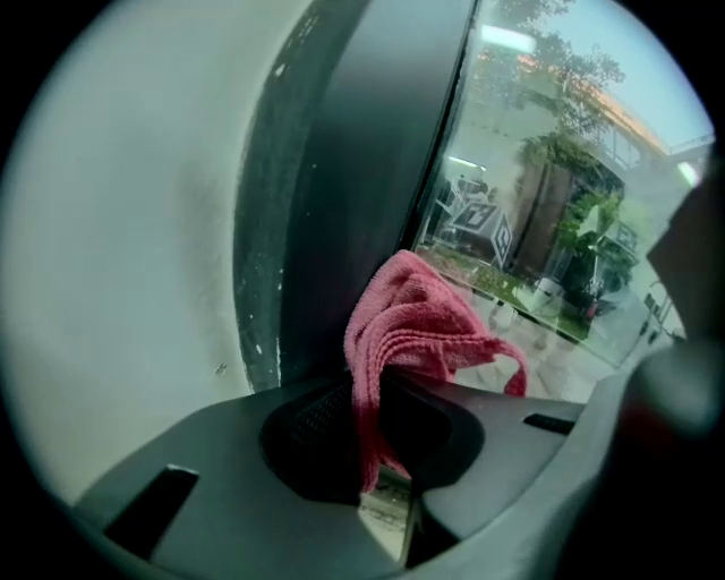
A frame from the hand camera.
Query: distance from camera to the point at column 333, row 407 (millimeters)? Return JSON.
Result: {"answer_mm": 70}
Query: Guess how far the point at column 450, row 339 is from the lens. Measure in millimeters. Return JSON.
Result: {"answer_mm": 96}
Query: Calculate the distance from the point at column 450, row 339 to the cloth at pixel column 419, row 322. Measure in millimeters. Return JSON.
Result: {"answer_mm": 23}
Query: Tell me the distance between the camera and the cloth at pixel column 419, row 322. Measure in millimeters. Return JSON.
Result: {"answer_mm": 97}
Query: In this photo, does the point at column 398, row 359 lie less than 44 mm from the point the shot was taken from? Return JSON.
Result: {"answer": false}
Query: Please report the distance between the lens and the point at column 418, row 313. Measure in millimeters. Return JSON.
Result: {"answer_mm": 97}
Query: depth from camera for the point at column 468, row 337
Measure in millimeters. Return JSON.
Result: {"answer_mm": 95}
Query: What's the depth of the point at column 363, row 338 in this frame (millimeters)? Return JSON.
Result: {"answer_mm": 92}
